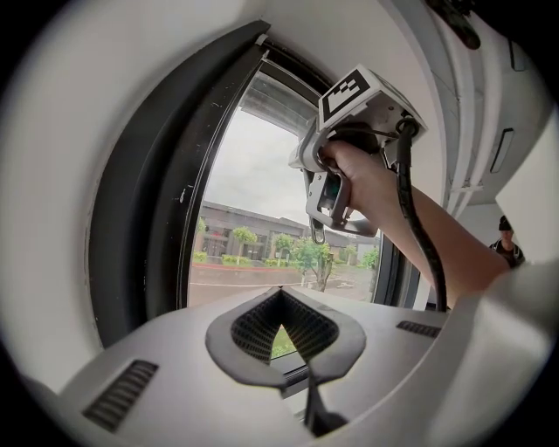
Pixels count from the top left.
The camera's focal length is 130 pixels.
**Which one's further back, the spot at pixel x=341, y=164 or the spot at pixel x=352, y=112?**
The spot at pixel x=341, y=164

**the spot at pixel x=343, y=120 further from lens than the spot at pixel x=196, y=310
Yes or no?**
Yes

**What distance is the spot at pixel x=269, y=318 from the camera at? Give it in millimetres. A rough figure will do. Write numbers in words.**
Eighty-five millimetres

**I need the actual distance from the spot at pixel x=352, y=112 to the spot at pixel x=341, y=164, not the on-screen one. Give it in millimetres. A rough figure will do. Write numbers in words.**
Forty-nine millimetres

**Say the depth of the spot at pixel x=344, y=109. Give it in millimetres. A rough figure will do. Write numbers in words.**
Seventy-eight millimetres

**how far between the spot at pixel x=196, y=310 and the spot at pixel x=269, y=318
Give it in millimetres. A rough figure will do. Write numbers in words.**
Fifty-two millimetres

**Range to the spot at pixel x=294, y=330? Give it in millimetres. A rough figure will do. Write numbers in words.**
Eighty-three millimetres

